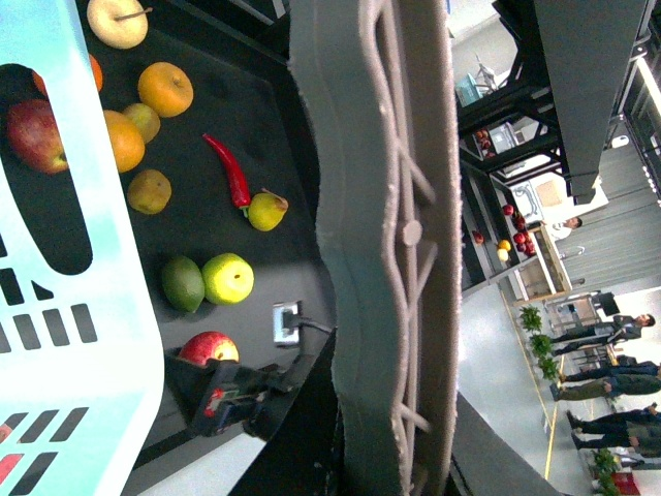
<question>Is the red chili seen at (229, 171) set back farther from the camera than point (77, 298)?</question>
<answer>yes</answer>
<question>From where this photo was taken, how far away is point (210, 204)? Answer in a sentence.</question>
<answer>The estimated depth of point (210, 204) from the camera is 67.5 centimetres.</answer>
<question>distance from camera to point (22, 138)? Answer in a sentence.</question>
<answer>Point (22, 138) lies at roughly 41.1 centimetres from the camera.</answer>
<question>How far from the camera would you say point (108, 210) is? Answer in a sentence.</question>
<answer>The distance from the camera to point (108, 210) is 20.7 centimetres.</answer>
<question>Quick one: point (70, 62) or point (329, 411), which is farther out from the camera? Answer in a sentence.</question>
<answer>Of the pair point (329, 411) and point (70, 62), the one farther out is point (70, 62).</answer>
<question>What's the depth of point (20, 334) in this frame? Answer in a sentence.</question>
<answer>Relative to the camera, point (20, 334) sits at a depth of 24.5 centimetres.</answer>
